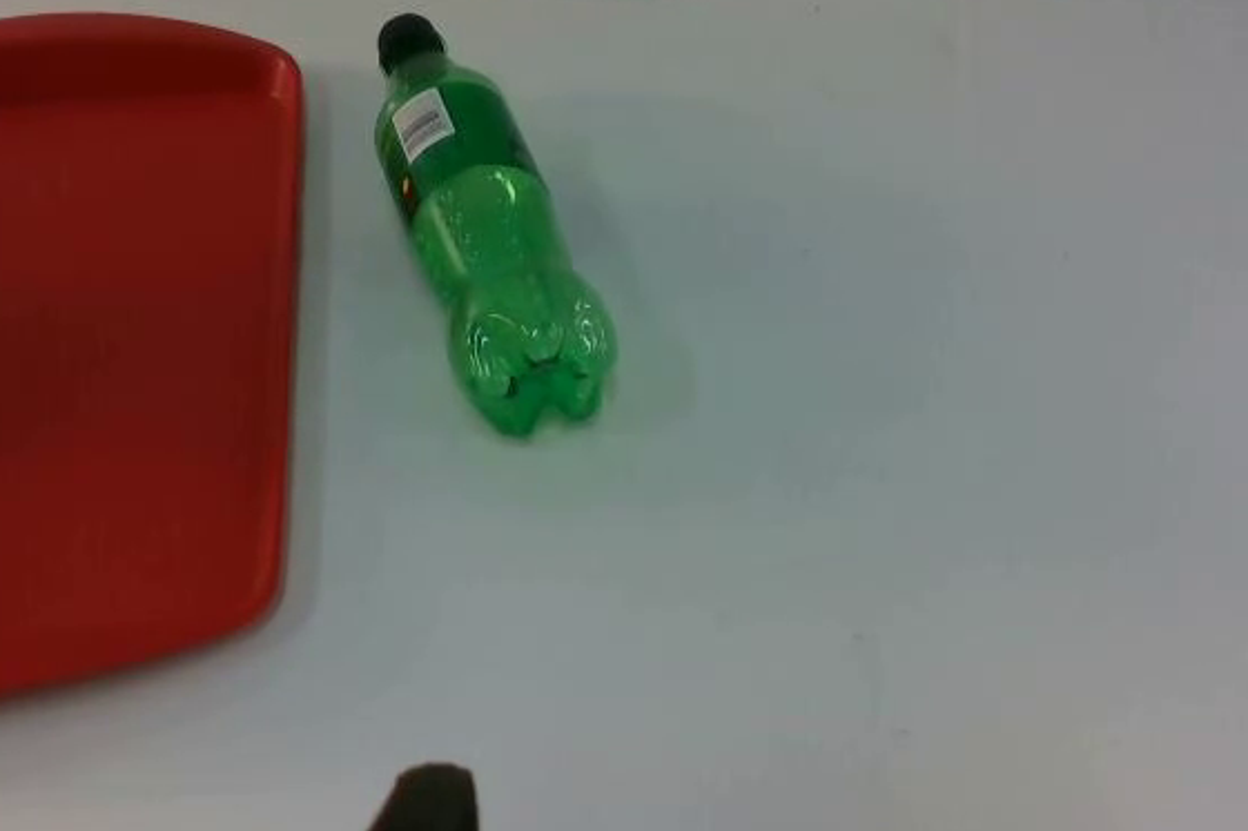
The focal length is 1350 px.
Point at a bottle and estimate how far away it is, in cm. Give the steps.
Pixel: (529, 326)
Edges: (415, 251), (548, 192)
Span in the image = sqrt((548 - 415)^2 + (251 - 192)^2) = 145 px
Physical span ≈ 5.7 cm
Depth = focal length * physical span / span in the image = 1350 * 5.7 / 145 = 53.1 cm
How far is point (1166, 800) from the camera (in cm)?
41.1
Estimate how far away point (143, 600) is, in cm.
47.3
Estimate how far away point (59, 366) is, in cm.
55.0
